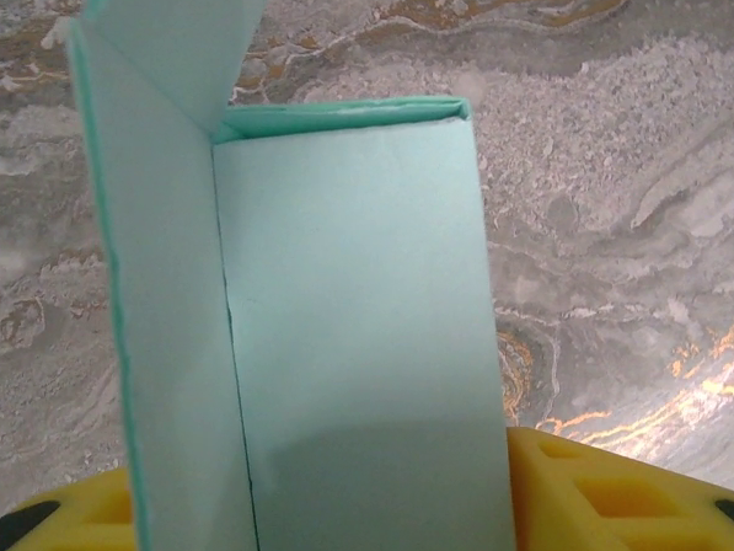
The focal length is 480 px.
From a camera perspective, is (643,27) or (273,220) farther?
(643,27)

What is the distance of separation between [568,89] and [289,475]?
0.507ft

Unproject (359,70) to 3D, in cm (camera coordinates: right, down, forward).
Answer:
(-0.3, -7.4, 17.3)

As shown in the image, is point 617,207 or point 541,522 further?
point 617,207

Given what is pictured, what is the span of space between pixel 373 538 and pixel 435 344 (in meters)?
0.031

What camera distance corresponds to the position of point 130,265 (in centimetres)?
4.6

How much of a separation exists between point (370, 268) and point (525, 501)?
4.4 centimetres

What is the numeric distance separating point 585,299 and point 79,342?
194mm

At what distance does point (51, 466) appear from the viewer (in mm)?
198

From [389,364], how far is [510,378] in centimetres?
11.3

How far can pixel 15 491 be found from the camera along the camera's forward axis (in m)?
0.201

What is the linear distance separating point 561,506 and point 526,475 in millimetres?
12

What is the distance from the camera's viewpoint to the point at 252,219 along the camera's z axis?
0.237 ft

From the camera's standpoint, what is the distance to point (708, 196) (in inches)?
6.31

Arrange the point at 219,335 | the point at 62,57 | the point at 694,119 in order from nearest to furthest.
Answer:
the point at 219,335
the point at 694,119
the point at 62,57

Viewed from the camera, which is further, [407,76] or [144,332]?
[407,76]

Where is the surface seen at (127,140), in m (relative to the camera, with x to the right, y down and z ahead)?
(-0.024, -0.013, 0.048)

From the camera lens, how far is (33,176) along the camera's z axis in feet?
0.630

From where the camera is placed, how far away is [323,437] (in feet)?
0.239

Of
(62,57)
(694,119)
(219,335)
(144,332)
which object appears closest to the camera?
(144,332)

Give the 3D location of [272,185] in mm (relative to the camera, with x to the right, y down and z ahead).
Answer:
(-14, -14, 72)

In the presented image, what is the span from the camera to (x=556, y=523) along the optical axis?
64 mm

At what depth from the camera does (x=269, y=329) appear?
7.2 centimetres
